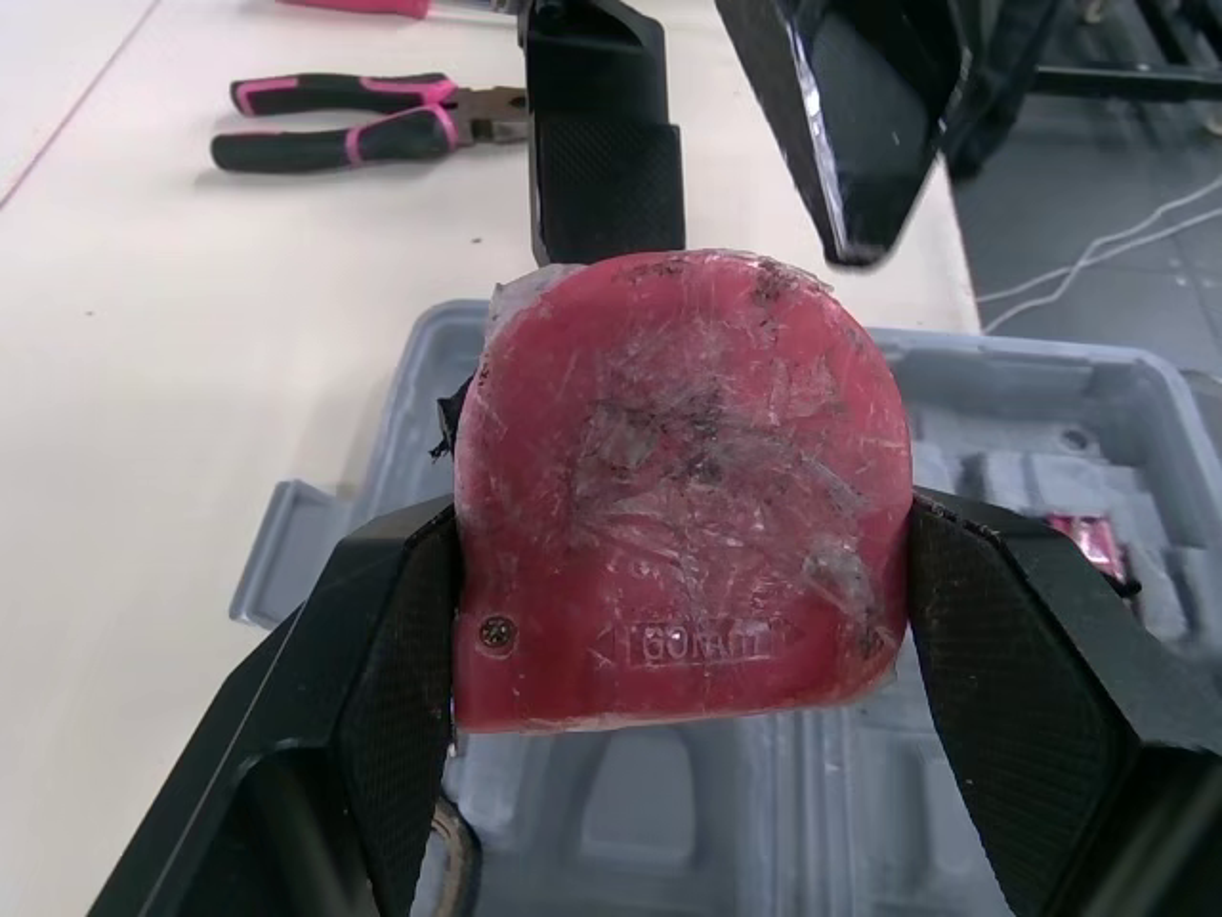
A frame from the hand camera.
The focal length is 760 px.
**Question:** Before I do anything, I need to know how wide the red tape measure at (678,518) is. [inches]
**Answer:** 2.3 in wide.

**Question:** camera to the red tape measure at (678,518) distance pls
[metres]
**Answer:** 0.092 m, roughly.

